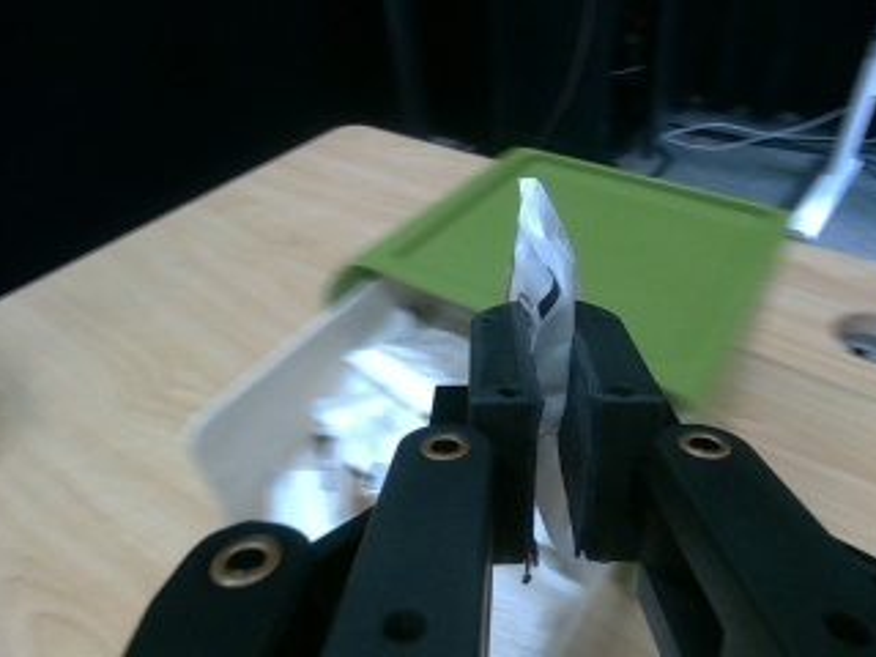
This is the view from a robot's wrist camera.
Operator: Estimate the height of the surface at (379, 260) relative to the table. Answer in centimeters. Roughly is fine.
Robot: Its height is 13 centimeters.
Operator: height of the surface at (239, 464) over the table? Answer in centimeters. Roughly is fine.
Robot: It's 8 centimeters up.
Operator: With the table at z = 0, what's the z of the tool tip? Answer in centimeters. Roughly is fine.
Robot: The tips are 18 centimeters up.
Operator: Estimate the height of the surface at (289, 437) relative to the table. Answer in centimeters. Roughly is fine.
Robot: Its height is 8 centimeters.
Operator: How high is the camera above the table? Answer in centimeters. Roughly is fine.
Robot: The camera is at 26 centimeters.
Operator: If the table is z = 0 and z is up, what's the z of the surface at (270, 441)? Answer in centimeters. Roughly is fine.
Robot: It's 8 centimeters up.
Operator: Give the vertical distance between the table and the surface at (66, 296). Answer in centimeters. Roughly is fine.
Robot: It's 0 centimeters up.
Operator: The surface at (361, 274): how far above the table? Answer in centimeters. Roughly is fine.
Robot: It's 12 centimeters up.
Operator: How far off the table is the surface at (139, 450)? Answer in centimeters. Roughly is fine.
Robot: It's 0 centimeters up.
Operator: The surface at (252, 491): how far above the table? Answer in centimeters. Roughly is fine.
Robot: It's 7 centimeters up.
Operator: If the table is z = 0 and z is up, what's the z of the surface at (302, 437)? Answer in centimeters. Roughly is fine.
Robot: It's 7 centimeters up.
